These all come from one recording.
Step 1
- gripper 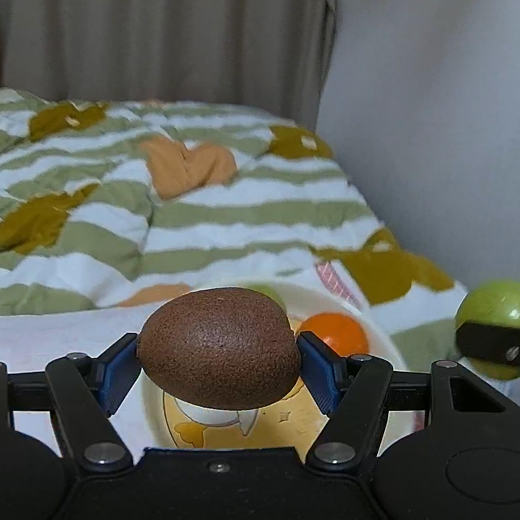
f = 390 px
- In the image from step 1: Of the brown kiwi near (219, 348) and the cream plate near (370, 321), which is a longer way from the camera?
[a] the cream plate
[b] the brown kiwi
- a
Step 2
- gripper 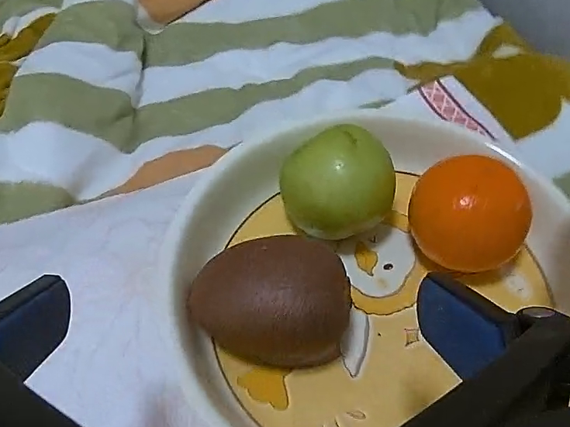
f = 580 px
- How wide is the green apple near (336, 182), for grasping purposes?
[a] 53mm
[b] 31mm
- a
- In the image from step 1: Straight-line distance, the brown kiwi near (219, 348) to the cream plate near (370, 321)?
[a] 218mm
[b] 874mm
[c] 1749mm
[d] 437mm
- a
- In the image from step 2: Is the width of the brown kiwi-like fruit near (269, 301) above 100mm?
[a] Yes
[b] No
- b
